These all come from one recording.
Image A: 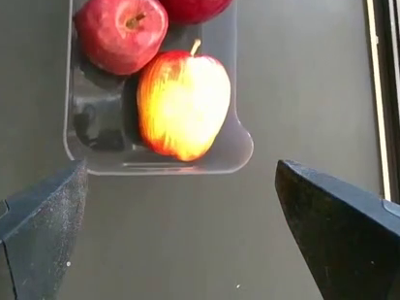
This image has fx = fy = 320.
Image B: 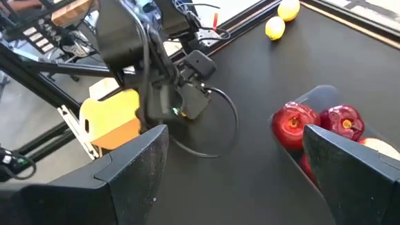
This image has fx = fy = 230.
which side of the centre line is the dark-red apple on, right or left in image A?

Left.

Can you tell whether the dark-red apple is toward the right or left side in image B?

Right.

